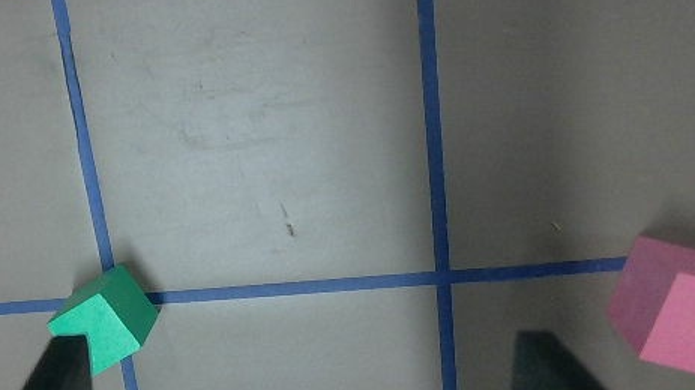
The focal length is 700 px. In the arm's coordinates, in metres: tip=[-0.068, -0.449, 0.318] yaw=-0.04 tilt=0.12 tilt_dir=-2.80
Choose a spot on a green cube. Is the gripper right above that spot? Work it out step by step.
Green cube: at (107, 317)
Going straight down, the gripper lands at: (330, 112)
Error right in the image ~ -0.146 m
Error up in the image ~ -0.130 m
Image right, in the arm's axes = (cos(yaw), sin(yaw)) = (cos(-0.04), sin(-0.04)) = (0.999, -0.040)
Image up, in the arm's axes = (-sin(yaw), cos(yaw)) = (0.040, 0.999)
Move = error right * image right + error up * image up = -0.146 * (0.999, -0.040) + (-0.130) * (0.040, 0.999) = (-0.151, -0.124) m
Target = tip + move = (-0.068, -0.449) + (-0.151, -0.124) = (-0.219, -0.573) m
Length of the move = sqrt((-0.151)**2 + (-0.124)**2) = 0.195 m
Lined up (within 0.02 m)? 0.195 >= 0.02, so no
